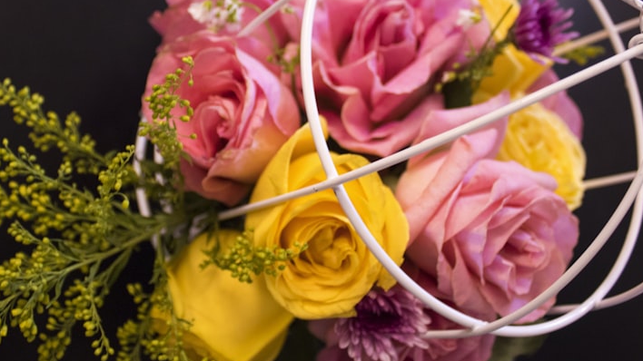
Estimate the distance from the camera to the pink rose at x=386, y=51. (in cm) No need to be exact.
30 centimetres

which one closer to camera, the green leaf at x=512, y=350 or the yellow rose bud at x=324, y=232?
the yellow rose bud

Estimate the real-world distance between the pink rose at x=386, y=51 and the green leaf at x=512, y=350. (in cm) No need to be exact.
12 centimetres

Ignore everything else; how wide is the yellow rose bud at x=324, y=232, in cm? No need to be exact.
5 centimetres

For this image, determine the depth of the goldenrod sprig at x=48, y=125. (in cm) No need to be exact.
28 centimetres

